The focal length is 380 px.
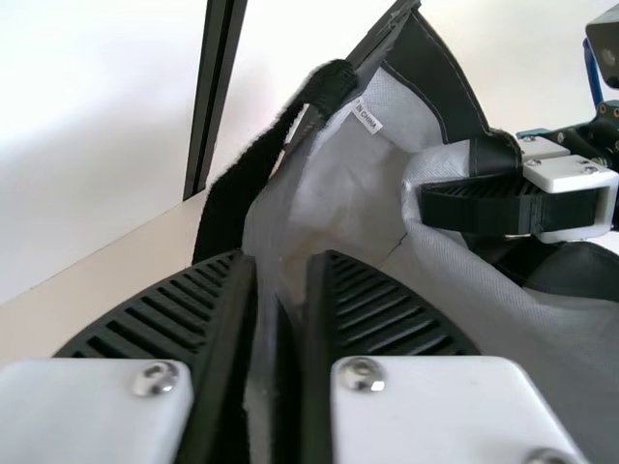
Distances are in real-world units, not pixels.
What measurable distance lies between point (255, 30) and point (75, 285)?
1.087ft

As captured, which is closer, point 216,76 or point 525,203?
point 525,203

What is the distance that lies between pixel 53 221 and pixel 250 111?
24.8 centimetres

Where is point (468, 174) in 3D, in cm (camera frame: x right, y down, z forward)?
(9.7, -3.1, 22.9)

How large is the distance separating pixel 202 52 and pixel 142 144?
4.34 inches

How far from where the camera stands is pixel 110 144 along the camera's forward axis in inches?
13.56

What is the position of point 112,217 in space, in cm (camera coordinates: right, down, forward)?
(-22.2, -0.9, 42.2)

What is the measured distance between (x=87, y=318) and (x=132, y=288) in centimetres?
5.3

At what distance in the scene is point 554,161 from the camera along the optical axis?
217 mm

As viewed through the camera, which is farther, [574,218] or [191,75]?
[191,75]

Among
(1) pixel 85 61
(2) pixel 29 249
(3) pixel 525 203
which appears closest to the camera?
(3) pixel 525 203

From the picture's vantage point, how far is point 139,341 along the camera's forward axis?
0.271 feet

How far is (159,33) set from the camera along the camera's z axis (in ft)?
0.976

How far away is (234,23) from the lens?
0.329m

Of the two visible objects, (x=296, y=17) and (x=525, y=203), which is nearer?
(x=525, y=203)

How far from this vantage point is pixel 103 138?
0.333 meters

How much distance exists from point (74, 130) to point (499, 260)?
332 mm

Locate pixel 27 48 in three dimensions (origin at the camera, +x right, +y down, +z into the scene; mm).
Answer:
(-180, -113, 238)

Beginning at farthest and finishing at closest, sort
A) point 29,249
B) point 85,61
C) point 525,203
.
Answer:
point 29,249 → point 85,61 → point 525,203

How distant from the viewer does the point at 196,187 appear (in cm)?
49.5

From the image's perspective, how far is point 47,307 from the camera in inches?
15.38

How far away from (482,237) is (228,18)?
10.54 inches

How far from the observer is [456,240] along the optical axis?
233 mm
